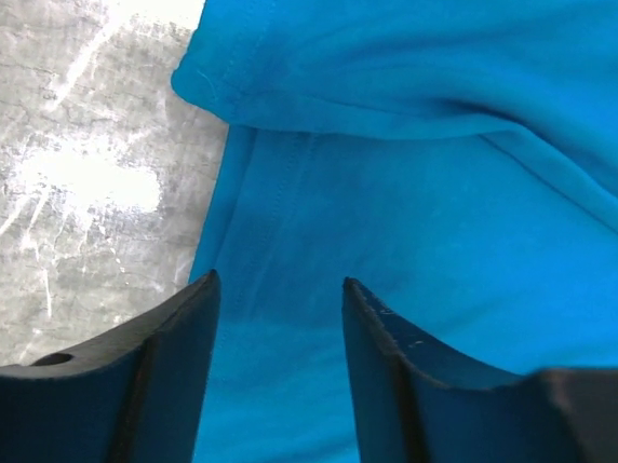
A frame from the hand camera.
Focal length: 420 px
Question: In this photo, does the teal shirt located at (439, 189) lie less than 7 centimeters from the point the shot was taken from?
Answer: no

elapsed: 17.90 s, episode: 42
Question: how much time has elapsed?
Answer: 17.90 s have elapsed.

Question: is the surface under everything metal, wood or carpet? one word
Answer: Metal

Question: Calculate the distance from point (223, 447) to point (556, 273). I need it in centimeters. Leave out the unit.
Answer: 17.6

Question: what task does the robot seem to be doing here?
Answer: Folding or handling cloth

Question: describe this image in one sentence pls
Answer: A dark two-fingered gripper is held over a partly folded blue cloth item lying on a shiny, scratched grey surface.

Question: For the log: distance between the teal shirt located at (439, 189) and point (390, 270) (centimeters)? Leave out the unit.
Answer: 3.9

